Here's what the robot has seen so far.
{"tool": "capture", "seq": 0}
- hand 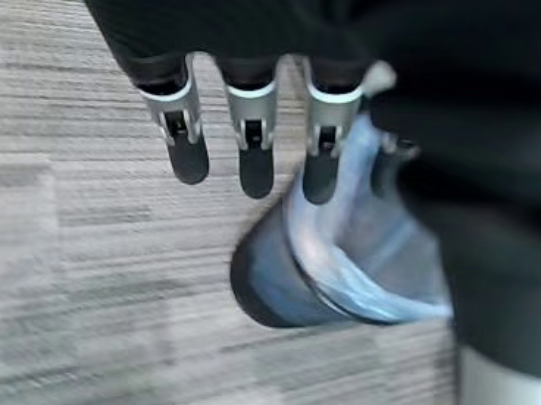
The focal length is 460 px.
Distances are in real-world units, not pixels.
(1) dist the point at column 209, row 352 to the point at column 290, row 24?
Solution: 550 mm
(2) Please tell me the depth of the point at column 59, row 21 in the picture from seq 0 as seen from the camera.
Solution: 634 mm
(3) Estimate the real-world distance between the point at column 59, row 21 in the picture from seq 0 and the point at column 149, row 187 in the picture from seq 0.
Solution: 228 mm
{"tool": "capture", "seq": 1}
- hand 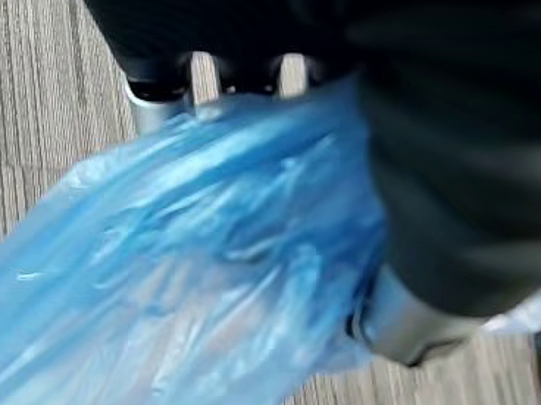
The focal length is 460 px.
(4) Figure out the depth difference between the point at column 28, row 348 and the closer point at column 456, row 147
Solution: 51 mm
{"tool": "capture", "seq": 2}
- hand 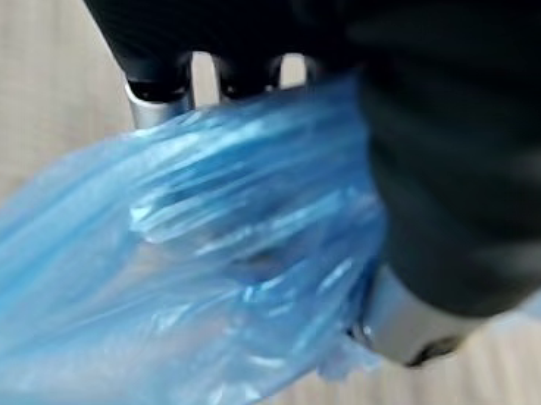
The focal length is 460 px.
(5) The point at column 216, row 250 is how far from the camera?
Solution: 109 mm
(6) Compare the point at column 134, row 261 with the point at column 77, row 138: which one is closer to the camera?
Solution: the point at column 134, row 261
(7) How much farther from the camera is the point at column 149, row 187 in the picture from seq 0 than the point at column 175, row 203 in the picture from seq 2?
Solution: 503 mm
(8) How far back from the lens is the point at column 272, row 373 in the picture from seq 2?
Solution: 111 mm
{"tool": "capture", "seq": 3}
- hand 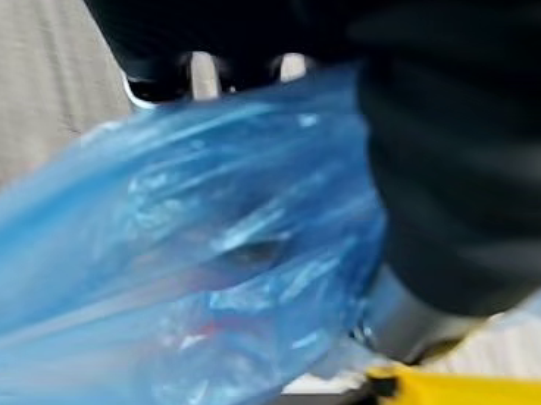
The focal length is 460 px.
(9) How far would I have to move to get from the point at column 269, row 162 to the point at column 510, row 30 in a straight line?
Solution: 70 mm
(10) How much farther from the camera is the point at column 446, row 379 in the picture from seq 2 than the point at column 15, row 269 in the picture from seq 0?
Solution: 276 mm
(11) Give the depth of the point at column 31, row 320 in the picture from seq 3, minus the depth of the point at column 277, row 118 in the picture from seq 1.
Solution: 21 mm
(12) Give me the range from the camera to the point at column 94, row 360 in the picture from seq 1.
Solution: 107 mm
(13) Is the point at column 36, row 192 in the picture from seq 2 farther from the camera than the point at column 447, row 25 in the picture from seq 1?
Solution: yes
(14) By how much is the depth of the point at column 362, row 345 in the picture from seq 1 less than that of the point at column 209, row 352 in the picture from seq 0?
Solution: 467 mm
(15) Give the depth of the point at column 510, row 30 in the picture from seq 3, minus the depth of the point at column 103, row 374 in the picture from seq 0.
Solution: -488 mm
